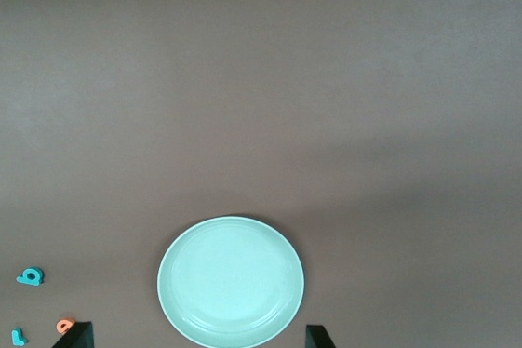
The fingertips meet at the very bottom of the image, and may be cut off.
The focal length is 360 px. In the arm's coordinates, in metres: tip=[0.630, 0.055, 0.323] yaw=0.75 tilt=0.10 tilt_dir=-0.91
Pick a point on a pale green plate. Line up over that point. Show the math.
Pale green plate: at (231, 283)
Going straight down, the gripper lands at: (217, 194)
Offset right in the image ≈ 0.017 m
Offset up in the image ≈ -0.127 m
Image right, in the arm's axes = (cos(yaw), sin(yaw)) = (cos(0.75), sin(0.75)) = (0.732, 0.682)
Image up, in the arm's axes = (-sin(yaw), cos(yaw)) = (-0.682, 0.732)
Move = offset right * image right + offset up * image up = 0.017 * (0.732, 0.682) + (-0.127) * (-0.682, 0.732) = (0.099, -0.081) m
Target = tip + move = (0.630, 0.055) + (0.099, -0.081) = (0.729, -0.026) m
Distance to move = sqrt(0.099^2 + (-0.081)^2) = 0.128 m
Already lined up (within 0.02 m)? 0.128 >= 0.02, so no
